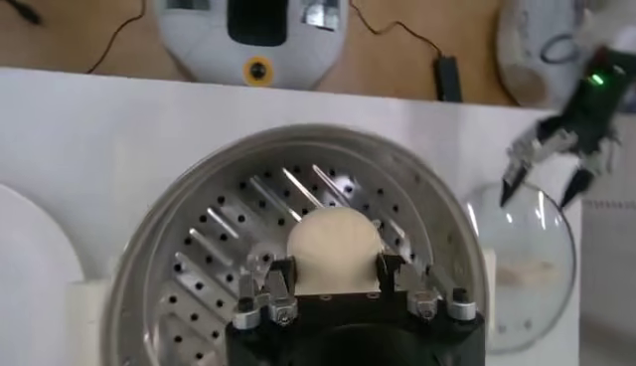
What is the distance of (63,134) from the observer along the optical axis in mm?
384

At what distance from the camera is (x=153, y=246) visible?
0.268m

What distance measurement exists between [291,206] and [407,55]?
47.42 inches

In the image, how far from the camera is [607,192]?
817mm

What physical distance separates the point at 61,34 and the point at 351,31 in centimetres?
96.0

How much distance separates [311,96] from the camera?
1.517 feet

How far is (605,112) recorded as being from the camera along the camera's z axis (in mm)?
345

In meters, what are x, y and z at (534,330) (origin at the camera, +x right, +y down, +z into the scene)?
(0.363, 0.240, 0.551)

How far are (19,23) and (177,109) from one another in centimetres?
99.3

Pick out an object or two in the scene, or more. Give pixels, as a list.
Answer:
- carried bun (335, 247)

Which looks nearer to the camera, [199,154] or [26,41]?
[199,154]

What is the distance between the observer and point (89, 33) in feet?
3.353

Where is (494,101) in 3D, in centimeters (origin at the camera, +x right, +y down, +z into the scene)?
(75.3, -37.9, 141.2)

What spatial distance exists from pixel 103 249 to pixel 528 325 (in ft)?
2.139

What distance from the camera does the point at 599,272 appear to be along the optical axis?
798 millimetres

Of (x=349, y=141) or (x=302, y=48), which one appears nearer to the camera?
(x=349, y=141)

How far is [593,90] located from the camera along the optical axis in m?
0.341
